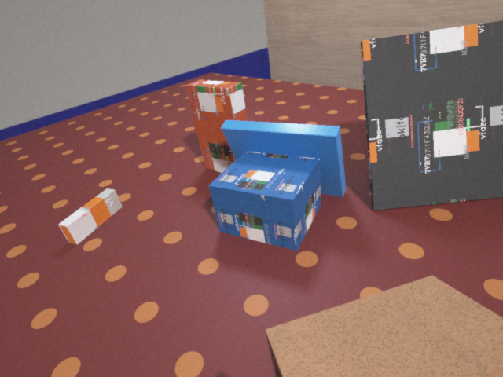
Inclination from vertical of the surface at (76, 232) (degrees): 0
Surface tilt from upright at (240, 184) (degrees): 90
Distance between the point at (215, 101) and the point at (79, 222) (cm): 19
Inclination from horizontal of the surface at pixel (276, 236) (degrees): 90
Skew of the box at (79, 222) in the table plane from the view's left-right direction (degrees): 67
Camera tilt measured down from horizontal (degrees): 32
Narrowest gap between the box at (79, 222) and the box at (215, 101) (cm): 12
